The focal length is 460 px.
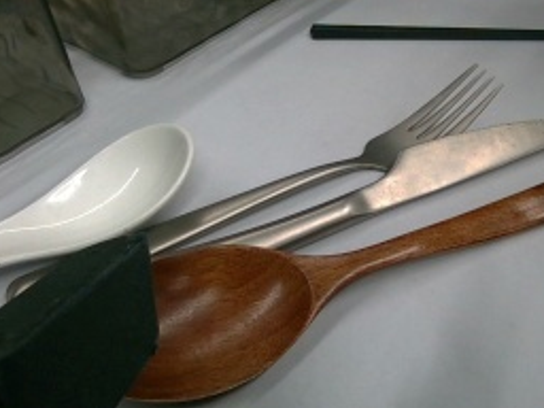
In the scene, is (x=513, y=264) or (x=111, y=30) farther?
(x=111, y=30)

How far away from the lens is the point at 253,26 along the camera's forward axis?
258mm

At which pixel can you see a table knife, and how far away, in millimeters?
(440, 164), 176 millimeters

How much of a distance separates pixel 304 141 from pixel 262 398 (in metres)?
0.108

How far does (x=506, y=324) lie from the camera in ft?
0.451

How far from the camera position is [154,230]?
16.1 cm

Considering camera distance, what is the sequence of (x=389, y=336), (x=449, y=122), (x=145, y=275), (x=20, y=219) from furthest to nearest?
(x=449, y=122), (x=20, y=219), (x=389, y=336), (x=145, y=275)

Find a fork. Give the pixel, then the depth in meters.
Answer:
(419, 128), 0.199 meters

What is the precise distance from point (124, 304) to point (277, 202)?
100mm

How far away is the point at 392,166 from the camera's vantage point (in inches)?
6.97

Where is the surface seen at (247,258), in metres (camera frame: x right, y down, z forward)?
(-0.007, 0.016, 0.142)

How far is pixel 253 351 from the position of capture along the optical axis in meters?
0.128

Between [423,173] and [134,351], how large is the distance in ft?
0.427

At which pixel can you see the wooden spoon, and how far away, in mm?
[239,315], 137 mm

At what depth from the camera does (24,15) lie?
0.172m

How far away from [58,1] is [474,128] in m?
0.195

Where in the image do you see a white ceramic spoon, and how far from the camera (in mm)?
(88, 196), 165 mm

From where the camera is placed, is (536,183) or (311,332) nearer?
(311,332)

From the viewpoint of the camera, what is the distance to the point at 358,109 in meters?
0.211

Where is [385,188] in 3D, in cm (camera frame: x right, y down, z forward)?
(4.3, -0.6, 17.0)

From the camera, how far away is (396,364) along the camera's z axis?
0.429 feet
